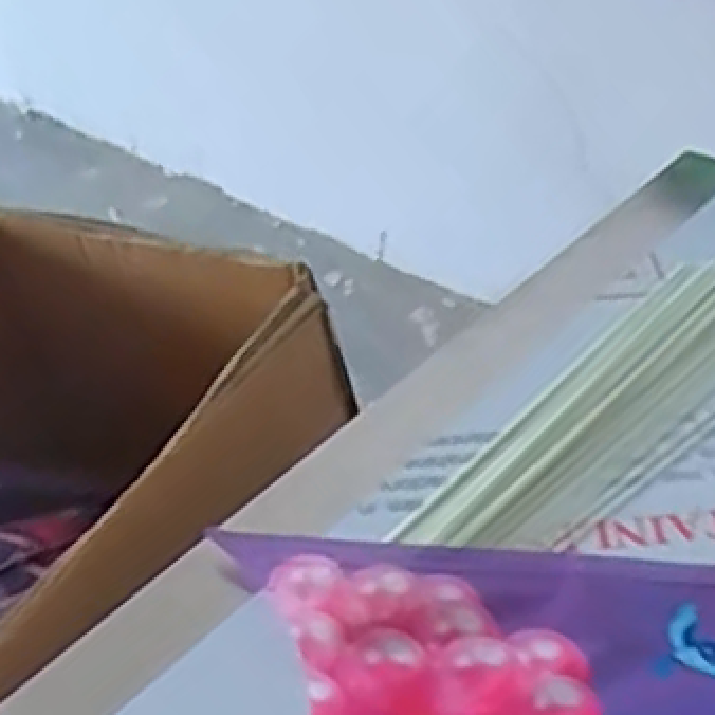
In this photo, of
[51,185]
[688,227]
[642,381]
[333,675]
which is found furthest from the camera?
[51,185]

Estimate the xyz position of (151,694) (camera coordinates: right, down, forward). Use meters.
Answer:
(-0.115, 0.188, 0.657)

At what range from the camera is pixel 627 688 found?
2.020 feet

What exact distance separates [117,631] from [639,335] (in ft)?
1.355

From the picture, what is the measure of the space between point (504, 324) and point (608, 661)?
309mm

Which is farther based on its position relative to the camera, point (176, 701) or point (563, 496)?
point (563, 496)

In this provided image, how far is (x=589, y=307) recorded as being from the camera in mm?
872

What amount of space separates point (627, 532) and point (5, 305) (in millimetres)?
731

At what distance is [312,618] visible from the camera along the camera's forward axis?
2.196ft

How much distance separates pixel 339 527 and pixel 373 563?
4.7 cm

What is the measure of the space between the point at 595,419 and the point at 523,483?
0.075 m

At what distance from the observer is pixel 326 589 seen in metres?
0.685

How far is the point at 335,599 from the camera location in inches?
26.71

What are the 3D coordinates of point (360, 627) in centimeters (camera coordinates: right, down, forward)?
(0.2, 15.3, 66.4)

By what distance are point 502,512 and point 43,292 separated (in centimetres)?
63.7

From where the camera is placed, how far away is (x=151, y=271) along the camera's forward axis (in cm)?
117.0

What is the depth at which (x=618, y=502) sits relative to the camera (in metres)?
0.723

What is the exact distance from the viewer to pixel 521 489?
2.417 feet

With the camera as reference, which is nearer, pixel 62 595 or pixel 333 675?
pixel 333 675

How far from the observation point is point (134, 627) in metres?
0.698

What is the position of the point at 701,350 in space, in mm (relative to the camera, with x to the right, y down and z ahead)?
(243, -5, 819)

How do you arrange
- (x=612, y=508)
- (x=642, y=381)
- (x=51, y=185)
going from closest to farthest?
(x=612, y=508) < (x=642, y=381) < (x=51, y=185)

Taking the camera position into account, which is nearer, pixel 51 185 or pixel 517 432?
pixel 517 432
